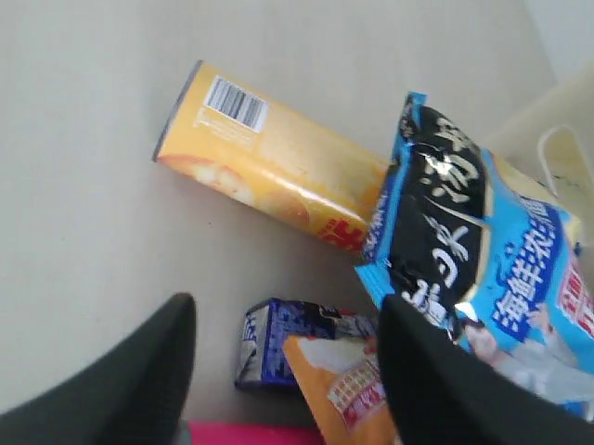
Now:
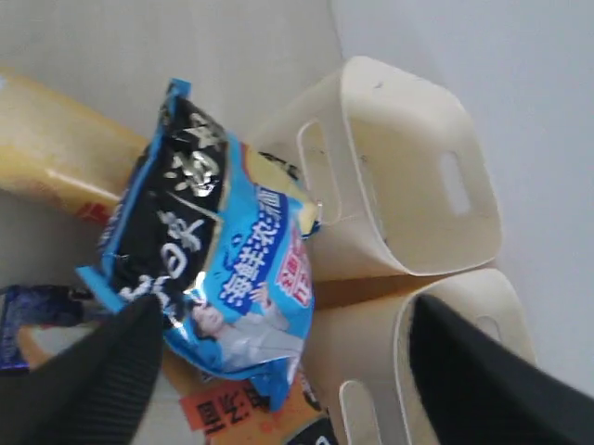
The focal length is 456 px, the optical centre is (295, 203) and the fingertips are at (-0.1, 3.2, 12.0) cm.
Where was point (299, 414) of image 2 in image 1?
out of view
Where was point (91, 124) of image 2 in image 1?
[333, 141]
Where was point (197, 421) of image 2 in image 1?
out of view
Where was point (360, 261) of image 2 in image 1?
out of view
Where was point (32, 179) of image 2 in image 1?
[288, 195]
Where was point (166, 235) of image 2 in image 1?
[436, 239]
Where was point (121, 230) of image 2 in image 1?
[389, 233]
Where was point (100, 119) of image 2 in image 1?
[340, 138]
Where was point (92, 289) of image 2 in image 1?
[370, 291]
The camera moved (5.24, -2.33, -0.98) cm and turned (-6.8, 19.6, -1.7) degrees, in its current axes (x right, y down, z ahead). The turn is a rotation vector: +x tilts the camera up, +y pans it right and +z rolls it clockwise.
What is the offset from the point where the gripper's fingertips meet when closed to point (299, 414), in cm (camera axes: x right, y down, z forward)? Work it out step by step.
Match in image 1: out of view, so can't triangulate
Depth ≈ 26.6 cm
Right of the camera = (x − centre x) × depth / focal length = (299 − 295) × 26.6 / 456 = 0.2 cm
Down from the camera = (y − centre y) × depth / focal length = (414 − 203) × 26.6 / 456 = 12.3 cm
From the fingertips = (right, down, depth) − fingertips = (0.2, 12.3, 26.6) − (-0.1, 3.2, 12.0) = (0.3, 9.1, 14.6) cm
Between the fingers? no
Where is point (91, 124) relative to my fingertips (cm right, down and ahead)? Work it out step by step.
Match in image 1: (333, 141)
Lens distortion: small
With the camera's turn undone = (333, 141) rotated by (6.8, -19.6, 1.7) degrees = (176, 80)
Parallax in x = 176 − 91 = 85 px
Pixels from centre = 176 − 295 = -119 px
Depth = (focal length × move right − pixels from centre × move ahead) / parallax = (456 × 5.24 − (-119) × (-0.98)) / 85 = (2389.44 − 116.62) / 85 = 2272.82 / 85 = 26.7 cm
Right of the camera = (x − centre x) × depth / focal length = (91 − 295) × 26.7 / 456 = -11.9 cm
Down from the camera = (y − centre y) × depth / focal length = (124 − 203) × 26.7 / 456 = -4.6 cm
From the fingertips = (right, down, depth) − fingertips = (-11.9, -4.6, 26.7) − (-0.1, 3.2, 12.0) = (-11.8, -7.8, 14.7) cm
Between the fingers? no
